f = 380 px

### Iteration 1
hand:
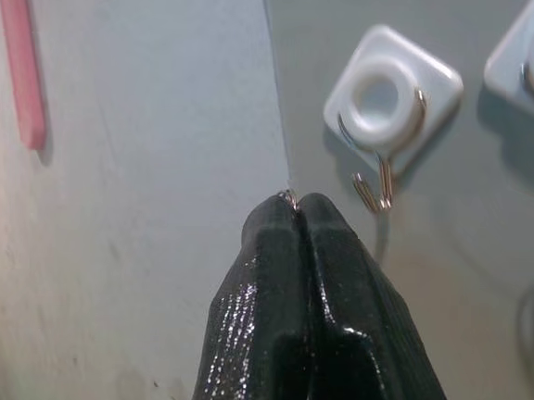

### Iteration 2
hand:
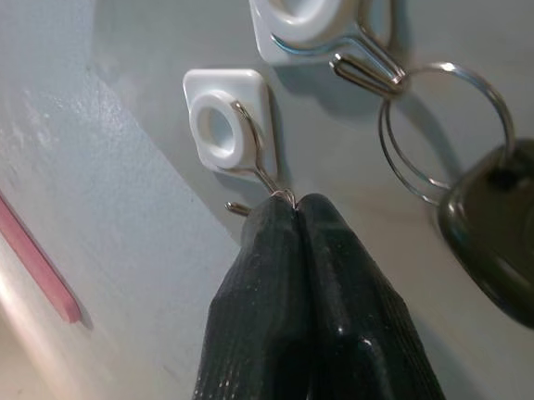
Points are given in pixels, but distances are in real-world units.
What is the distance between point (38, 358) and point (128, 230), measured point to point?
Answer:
0.916 m
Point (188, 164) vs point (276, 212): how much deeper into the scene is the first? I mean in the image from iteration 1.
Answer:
0.153 m
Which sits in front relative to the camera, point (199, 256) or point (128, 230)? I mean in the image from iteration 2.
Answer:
point (199, 256)
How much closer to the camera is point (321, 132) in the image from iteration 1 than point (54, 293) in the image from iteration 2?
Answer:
0.328 m
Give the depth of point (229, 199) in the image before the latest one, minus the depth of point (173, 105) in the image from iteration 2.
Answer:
0.051 m
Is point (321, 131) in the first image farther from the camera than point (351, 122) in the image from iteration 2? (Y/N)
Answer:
Y
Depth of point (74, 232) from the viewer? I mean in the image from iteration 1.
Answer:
0.424 m
